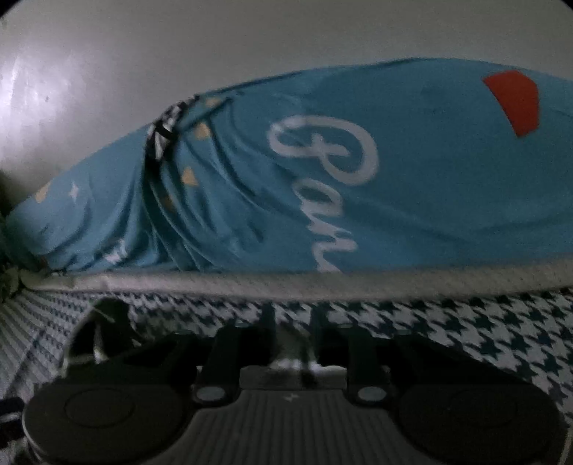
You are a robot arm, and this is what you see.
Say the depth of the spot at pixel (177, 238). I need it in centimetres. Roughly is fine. 26 centimetres
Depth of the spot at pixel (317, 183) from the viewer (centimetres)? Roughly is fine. 21 centimetres
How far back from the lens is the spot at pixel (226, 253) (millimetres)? 251 millimetres
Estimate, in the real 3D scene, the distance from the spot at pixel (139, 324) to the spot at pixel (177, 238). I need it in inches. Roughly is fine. 4 inches
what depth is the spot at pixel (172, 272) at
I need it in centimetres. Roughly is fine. 27 centimetres
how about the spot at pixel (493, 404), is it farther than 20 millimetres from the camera yes
